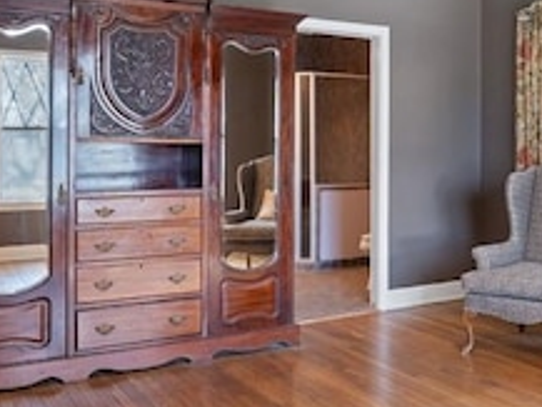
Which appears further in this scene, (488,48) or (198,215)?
(488,48)

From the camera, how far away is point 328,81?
754cm

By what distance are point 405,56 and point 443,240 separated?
60.5 inches

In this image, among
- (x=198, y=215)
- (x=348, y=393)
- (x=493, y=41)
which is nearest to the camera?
(x=348, y=393)

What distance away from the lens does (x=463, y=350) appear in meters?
4.78

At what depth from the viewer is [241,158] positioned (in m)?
4.94

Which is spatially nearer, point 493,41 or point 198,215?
point 198,215

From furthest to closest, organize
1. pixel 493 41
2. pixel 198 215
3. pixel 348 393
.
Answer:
1. pixel 493 41
2. pixel 198 215
3. pixel 348 393

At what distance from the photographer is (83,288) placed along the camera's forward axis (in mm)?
4619

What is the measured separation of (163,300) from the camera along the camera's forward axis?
4.77 metres

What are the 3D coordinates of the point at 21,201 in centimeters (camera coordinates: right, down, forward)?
(-125, -2, 451)

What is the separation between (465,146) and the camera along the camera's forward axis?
6.35m

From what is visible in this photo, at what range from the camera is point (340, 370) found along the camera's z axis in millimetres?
4519

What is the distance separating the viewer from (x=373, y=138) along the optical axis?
6.11 metres

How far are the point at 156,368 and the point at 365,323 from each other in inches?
64.1

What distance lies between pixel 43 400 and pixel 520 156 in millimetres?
3585

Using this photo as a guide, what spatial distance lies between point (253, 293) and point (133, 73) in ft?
4.85

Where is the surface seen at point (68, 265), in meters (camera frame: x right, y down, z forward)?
(-1.04, 0.33, 4.59)

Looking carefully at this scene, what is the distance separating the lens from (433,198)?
6.25 m

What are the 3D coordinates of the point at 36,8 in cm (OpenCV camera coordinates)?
(-117, -102, 445)

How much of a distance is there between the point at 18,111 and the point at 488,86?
11.7 feet

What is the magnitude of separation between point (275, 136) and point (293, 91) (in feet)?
0.99
